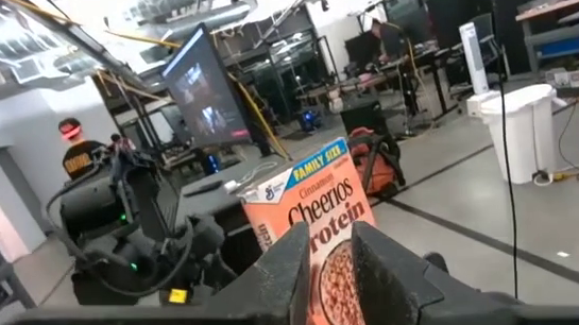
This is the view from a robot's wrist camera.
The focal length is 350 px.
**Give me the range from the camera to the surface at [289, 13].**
It's 5515 mm away.

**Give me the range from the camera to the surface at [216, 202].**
It's 1156 mm away.

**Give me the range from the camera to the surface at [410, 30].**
It's 4378 mm away.

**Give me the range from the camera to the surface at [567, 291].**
It's 1491 mm away.

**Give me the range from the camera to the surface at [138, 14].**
It's 4440 mm away.

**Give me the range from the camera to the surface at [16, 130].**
It's 5190 mm away.

